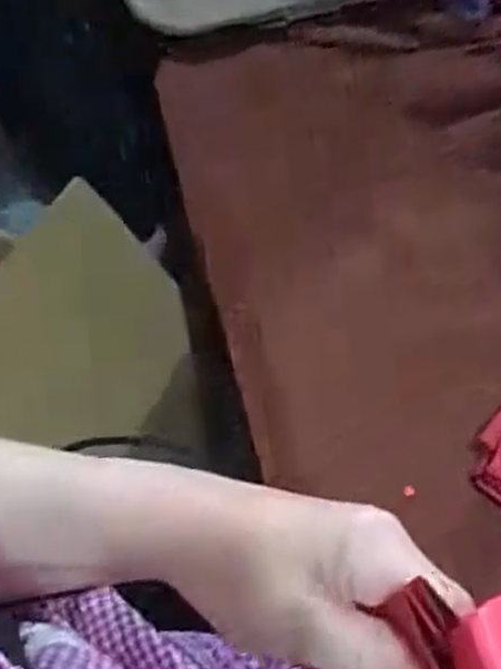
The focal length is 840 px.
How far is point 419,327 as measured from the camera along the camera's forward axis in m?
0.521

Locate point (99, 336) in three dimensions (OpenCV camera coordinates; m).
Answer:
(-0.170, 0.003, 1.003)

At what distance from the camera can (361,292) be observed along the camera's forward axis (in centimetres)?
53.9

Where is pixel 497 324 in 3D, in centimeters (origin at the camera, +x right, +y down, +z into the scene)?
(15.1, -0.6, 50.1)

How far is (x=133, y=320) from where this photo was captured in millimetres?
988

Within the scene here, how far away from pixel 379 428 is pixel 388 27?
0.992 feet

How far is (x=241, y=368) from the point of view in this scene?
494 mm

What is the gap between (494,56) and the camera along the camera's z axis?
575mm

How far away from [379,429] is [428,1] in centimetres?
31.7

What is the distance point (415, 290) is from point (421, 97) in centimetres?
13.7

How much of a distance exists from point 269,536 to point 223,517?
19mm

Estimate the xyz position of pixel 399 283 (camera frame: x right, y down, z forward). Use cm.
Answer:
(9.7, -3.3, 53.7)

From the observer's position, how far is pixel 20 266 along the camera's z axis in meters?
0.935

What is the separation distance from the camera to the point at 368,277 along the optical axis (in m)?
0.543

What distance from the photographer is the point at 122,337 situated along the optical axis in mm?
1005

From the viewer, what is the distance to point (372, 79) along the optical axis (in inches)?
22.82
